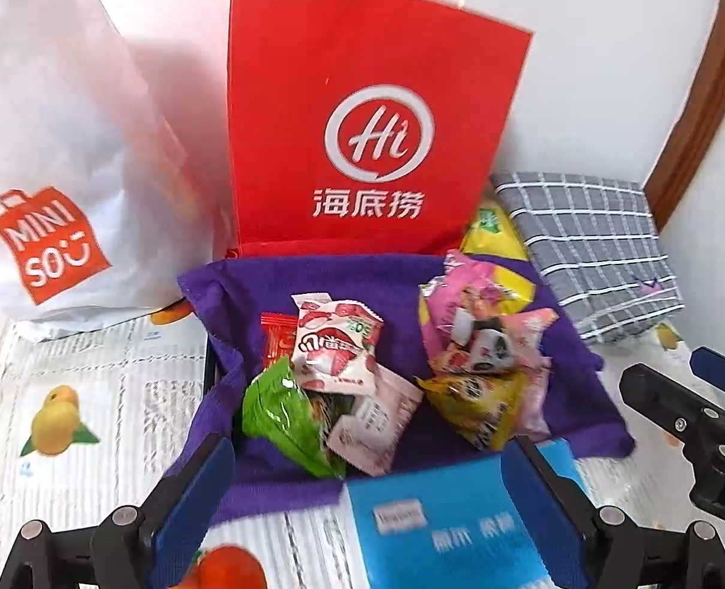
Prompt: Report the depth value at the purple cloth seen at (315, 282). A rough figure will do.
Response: 34 cm

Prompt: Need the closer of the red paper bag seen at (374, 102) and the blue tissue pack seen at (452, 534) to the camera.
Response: the blue tissue pack

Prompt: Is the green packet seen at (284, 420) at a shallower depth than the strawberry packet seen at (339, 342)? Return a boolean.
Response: true

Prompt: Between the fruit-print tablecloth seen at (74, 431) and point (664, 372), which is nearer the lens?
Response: the fruit-print tablecloth seen at (74, 431)

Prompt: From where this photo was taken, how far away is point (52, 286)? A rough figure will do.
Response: 22 cm

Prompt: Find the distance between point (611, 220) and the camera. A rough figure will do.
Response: 46 cm

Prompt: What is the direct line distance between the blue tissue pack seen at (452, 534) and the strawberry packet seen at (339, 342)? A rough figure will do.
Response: 15 cm

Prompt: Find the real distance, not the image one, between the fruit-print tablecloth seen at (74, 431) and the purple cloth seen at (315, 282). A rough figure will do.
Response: 25 cm

